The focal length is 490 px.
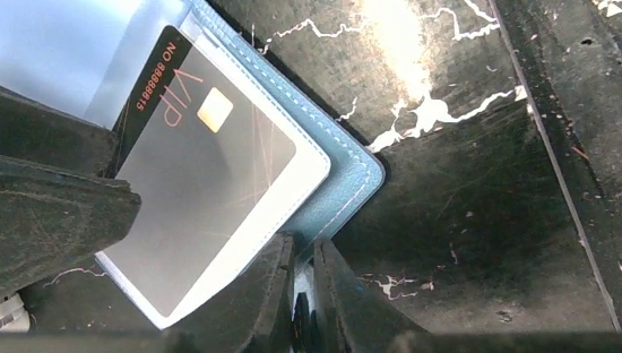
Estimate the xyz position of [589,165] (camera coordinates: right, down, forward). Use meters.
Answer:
(0.072, -0.003, 0.125)

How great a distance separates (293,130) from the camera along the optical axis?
13.2 centimetres

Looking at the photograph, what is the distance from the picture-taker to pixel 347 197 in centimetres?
13.7

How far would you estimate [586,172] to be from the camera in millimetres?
126

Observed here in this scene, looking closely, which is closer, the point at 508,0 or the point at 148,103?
the point at 508,0

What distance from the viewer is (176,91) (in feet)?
0.47

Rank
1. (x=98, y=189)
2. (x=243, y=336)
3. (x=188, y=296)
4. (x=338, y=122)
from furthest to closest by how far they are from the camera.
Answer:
(x=188, y=296) → (x=338, y=122) → (x=98, y=189) → (x=243, y=336)

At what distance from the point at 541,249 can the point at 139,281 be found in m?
0.13

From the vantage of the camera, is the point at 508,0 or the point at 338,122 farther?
the point at 338,122

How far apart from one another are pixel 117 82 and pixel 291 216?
2.75 inches

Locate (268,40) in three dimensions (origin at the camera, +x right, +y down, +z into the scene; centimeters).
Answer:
(-1.2, -3.9, 14.2)

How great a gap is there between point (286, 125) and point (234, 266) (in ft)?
0.16

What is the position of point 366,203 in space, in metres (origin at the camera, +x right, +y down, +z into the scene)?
(0.016, 0.008, 0.144)

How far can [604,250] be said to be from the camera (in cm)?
13.0

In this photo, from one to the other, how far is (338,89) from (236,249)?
57 millimetres

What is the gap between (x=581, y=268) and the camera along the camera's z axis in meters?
0.12

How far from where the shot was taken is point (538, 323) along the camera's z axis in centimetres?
13.3

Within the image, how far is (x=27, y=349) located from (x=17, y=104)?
12.8 cm

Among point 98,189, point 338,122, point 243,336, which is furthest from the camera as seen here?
point 338,122

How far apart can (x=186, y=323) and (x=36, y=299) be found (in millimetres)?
178

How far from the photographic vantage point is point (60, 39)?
160 mm

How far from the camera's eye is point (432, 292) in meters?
0.14

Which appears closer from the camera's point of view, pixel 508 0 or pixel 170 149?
pixel 508 0
